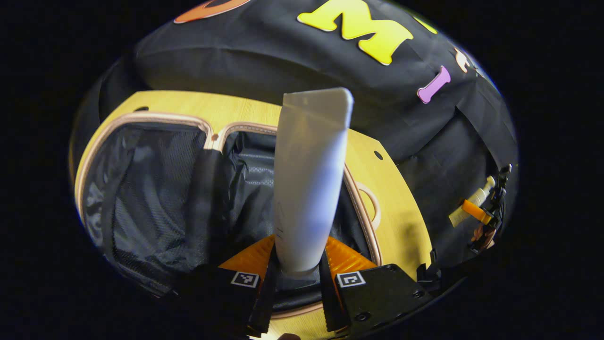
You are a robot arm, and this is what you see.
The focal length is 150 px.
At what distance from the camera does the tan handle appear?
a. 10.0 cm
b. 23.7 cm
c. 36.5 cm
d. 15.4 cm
c
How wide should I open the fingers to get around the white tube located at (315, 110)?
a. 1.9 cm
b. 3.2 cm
b
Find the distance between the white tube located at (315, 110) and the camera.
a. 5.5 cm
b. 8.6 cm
a
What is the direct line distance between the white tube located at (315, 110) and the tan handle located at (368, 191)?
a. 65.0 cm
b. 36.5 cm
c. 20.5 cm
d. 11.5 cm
b
